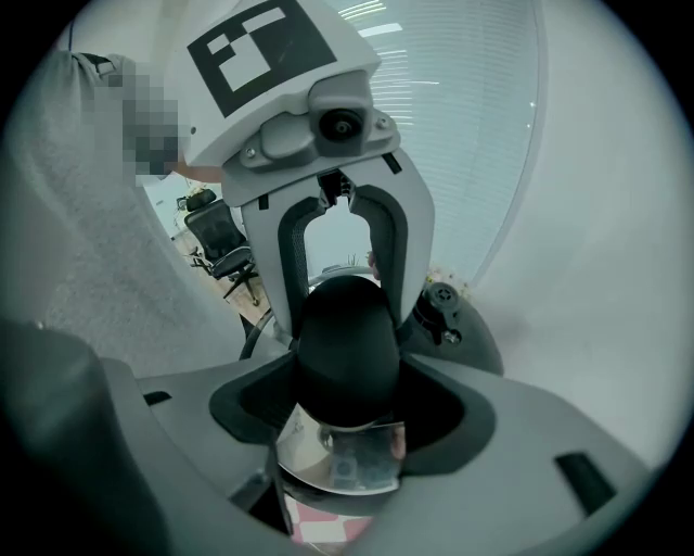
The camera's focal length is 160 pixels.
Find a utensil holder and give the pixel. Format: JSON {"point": null}
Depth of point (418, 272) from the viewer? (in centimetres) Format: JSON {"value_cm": 9.2}
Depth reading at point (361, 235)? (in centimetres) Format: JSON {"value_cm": 75.4}
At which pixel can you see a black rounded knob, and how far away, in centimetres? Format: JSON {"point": [345, 349], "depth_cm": 9.7}
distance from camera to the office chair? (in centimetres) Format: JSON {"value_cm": 156.0}
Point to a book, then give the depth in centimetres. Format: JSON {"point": null, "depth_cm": null}
